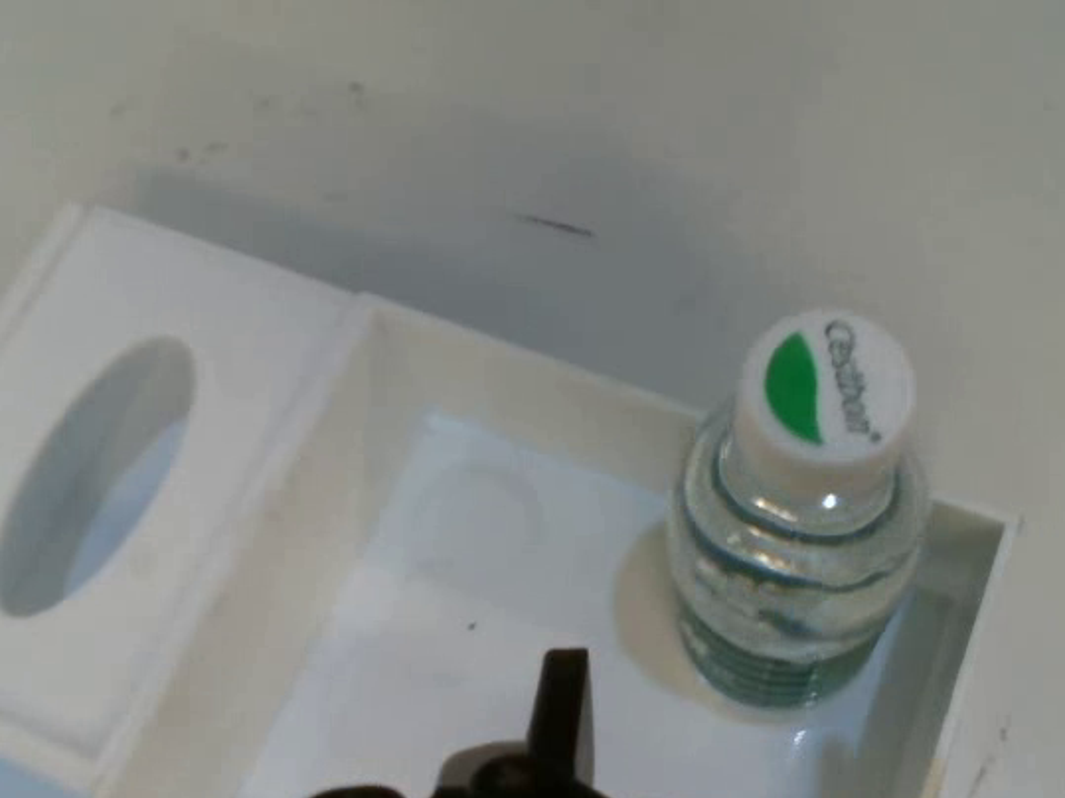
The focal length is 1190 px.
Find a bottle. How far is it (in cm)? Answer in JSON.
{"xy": [801, 502], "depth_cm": 22.8}
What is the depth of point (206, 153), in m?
0.48
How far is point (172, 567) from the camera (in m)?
0.33
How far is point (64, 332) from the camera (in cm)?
36.6
